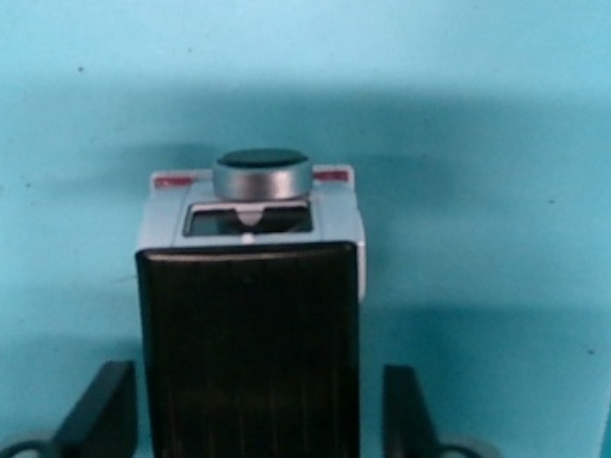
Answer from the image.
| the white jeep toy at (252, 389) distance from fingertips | 0.032 meters |
